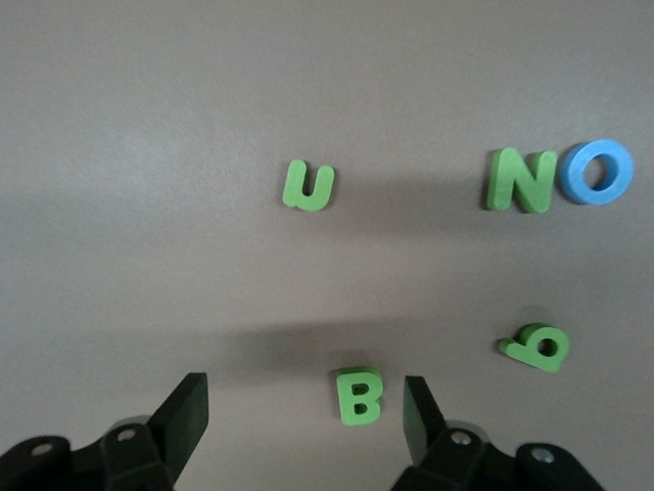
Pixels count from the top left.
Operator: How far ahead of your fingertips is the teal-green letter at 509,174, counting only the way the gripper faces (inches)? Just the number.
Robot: 1.7
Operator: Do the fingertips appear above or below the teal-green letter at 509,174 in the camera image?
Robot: below
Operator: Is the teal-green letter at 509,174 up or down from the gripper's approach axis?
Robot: up
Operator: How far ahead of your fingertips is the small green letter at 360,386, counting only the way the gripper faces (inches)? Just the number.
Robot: 2.3
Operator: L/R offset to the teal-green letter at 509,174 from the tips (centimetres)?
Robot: right: 10.1
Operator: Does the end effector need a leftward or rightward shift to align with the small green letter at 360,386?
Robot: right
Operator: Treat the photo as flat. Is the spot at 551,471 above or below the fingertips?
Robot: below
